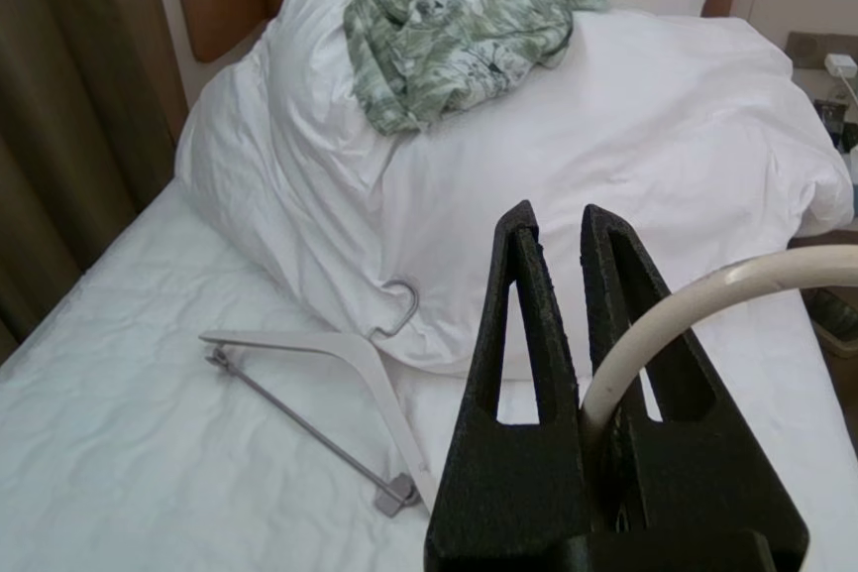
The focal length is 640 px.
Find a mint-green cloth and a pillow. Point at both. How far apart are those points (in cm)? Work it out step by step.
Mint-green cloth: pixel (457, 21), depth ≈ 85.8 cm
Pillow: pixel (576, 149), depth ≈ 86.5 cm
Offset in the image plane ≈ 23.5 cm
Depth offset = 86.5 − 85.8 = 0.7 cm
Total distance = √(offset in the image plane² + depth offset²) = √(23.5² + 0.7²) = 23.5 cm
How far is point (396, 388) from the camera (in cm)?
88.9
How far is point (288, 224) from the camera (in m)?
0.969
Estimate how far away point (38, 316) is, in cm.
152.2
